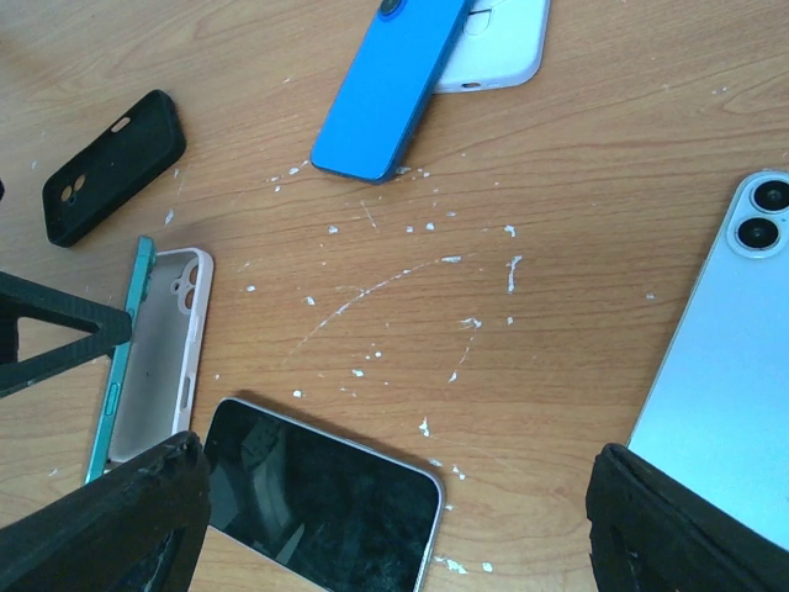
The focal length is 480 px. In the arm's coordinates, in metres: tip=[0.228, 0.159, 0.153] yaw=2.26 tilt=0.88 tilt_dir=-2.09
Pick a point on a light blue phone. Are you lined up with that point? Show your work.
Light blue phone: pixel (146, 252)
Going straight down, the gripper lands at: (527, 454)
Offset right in the picture ≈ -0.237 m
Offset up in the picture ≈ 0.131 m
Picture right, in the arm's axes = (cos(yaw), sin(yaw)) = (cos(2.26), sin(2.26)) = (-0.636, 0.772)
Picture up, in the arm's axes = (-sin(yaw), cos(yaw)) = (-0.772, -0.636)
Move = offset right × picture right + offset up × picture up = -0.237 × (-0.636, 0.772) + 0.131 × (-0.772, -0.636) = (0.050, -0.266) m
New position = tip + move = (0.228, 0.159) + (0.050, -0.266) = (0.278, -0.107) m
Length of the move = √(0.050² + (-0.266)²) = 0.271 m
Lined up (within 0.02 m)? 0.271 ≥ 0.02, so no
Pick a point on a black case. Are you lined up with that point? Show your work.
Black case: pixel (125, 159)
Going straight down, the gripper lands at: (527, 454)
Offset right in the picture ≈ -0.307 m
Offset up in the picture ≈ 0.234 m
Picture right, in the arm's axes = (cos(yaw), sin(yaw)) = (cos(2.26), sin(2.26)) = (-0.636, 0.772)
Picture up, in the arm's axes = (-sin(yaw), cos(yaw)) = (-0.772, -0.636)
Move = offset right × picture right + offset up × picture up = -0.307 × (-0.636, 0.772) + 0.234 × (-0.772, -0.636) = (0.015, -0.386) m
New position = tip + move = (0.228, 0.159) + (0.015, -0.386) = (0.243, -0.227) m
Length of the move = √(0.015² + (-0.386)²) = 0.386 m
Lined up (within 0.02 m)? 0.386 ≥ 0.02, so no
